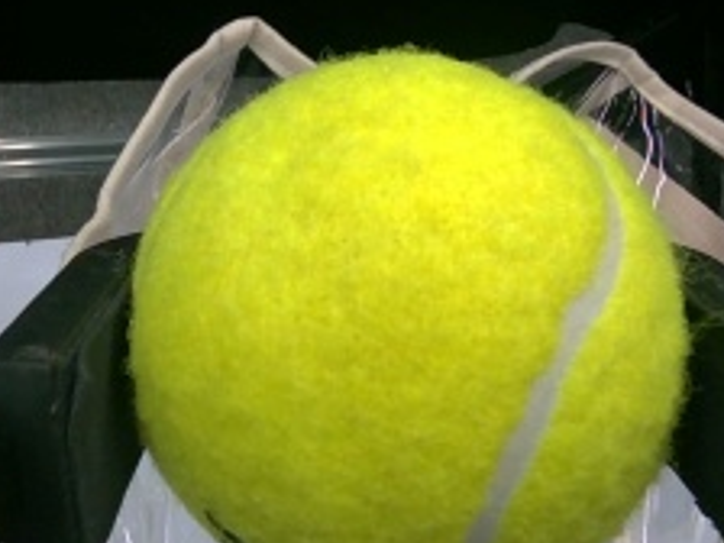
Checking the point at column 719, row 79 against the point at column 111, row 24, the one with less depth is the point at column 111, row 24.
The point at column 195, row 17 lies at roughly four feet from the camera.
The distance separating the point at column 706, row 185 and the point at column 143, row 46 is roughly four feet.
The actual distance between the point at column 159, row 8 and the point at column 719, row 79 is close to three feet.
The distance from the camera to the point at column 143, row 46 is four feet.
